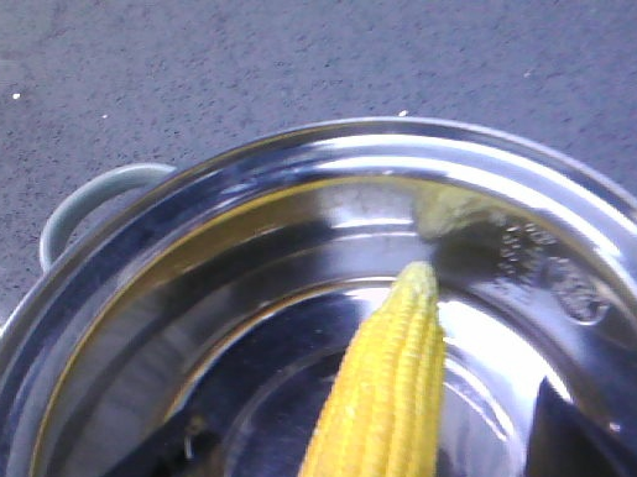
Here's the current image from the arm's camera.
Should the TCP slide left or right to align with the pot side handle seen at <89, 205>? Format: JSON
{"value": "left"}

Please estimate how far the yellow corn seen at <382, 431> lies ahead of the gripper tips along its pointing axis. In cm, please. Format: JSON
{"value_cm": 8.1}

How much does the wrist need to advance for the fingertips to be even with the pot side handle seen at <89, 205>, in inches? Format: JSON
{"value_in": 6.2}

